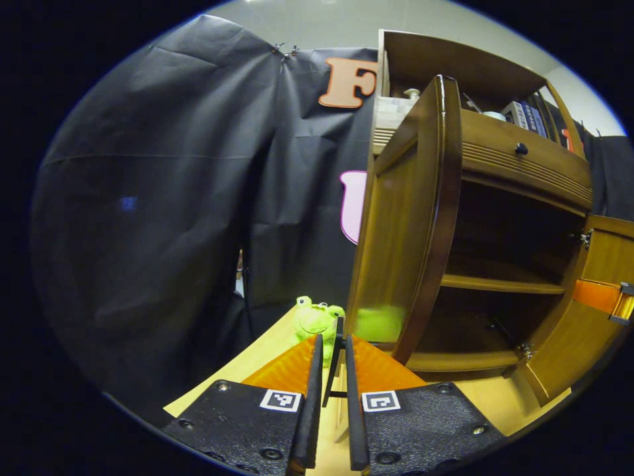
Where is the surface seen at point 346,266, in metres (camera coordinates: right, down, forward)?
(0.105, 0.115, 0.749)

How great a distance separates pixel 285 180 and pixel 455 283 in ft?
1.944

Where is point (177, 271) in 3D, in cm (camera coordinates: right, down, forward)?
(-32.4, 8.5, 40.8)

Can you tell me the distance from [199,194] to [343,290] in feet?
2.005

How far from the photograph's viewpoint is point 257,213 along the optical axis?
25.58 inches

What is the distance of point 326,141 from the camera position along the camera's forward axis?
26.04 inches

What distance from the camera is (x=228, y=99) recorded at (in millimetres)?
444

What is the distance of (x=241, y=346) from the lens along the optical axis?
712 millimetres

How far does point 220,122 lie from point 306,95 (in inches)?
15.95

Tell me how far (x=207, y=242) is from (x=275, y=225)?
249mm

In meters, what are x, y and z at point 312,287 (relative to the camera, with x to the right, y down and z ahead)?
(-0.022, 0.220, 0.802)

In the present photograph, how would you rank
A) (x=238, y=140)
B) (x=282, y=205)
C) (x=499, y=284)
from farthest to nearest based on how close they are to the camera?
(x=282, y=205) > (x=238, y=140) > (x=499, y=284)

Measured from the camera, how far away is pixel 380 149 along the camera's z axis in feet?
0.980

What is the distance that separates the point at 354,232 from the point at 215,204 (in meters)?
0.447

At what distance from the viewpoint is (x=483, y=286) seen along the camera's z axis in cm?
29.4

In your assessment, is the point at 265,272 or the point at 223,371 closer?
the point at 223,371

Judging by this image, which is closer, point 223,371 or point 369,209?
point 369,209

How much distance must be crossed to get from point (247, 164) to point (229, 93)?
275mm

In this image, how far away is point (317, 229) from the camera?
0.750m

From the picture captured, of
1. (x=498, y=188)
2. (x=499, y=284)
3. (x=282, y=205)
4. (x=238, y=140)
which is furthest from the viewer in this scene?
(x=282, y=205)

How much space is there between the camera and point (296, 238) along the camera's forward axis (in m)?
0.731

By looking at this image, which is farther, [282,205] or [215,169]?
[282,205]

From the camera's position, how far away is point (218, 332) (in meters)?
0.624
